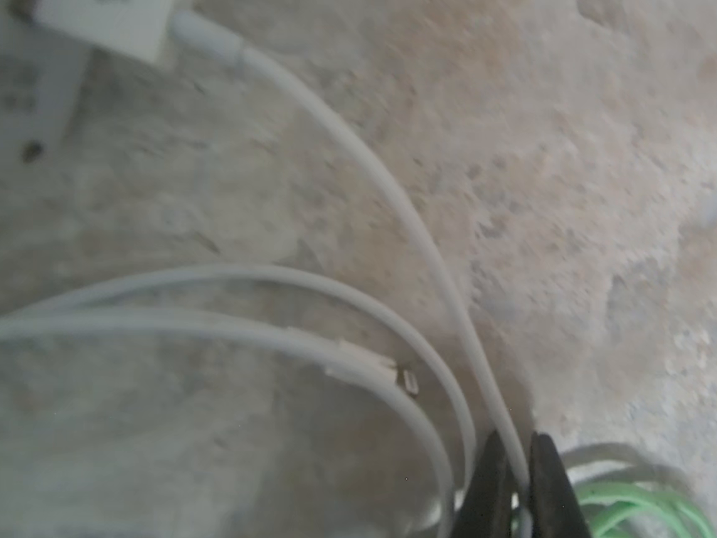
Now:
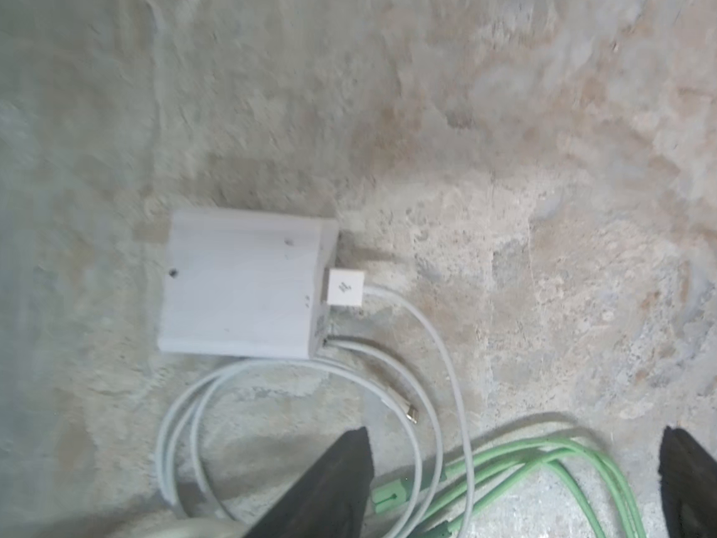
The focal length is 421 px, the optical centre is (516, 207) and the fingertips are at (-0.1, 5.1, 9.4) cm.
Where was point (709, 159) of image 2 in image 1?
out of view
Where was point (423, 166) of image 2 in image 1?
[517, 85]
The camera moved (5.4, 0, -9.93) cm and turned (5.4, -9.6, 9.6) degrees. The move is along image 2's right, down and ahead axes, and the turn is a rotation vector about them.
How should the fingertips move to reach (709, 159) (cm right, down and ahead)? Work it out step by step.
Match in image 1: out of view, so can't triangulate
Estimated depth ≈ 21.4 cm
Right of the camera ≈ 9.9 cm
Down from the camera ≈ -2.3 cm
Offset = (right, down, depth) - fingertips = (9.9, -2.3, 21.4) - (-0.1, 5.1, 9.4) = (10.0, -7.4, 12.0) cm
Is that point where the fingertips would close? no
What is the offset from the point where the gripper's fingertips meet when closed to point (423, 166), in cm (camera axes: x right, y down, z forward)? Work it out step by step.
Match in image 1: (517, 85)
Lens distortion: small
Without the rotation = (517, 85) rotated by (-5.4, 9.6, -9.6) degrees = (570, 121)
Disparity in x = 570 - 423 = 147 px
Pixels from centre = 570 - 516 = 54 px
Depth = (focal length * move right - pixels from centre * move ahead) / disparity = (421 * 5.4 - 54 * (-9.93)) / 147 = (2273.4 - (-536.22)) / 147 = 2809.62 / 147 = 19.1 cm
Right of the camera ≈ -4.2 cm
Down from the camera ≈ -1.7 cm
Offset = (right, down, depth) - fingertips = (-4.2, -1.7, 19.1) - (-0.1, 5.1, 9.4) = (-4.1, -6.8, 9.7) cm
Is that point where the fingertips would close? no
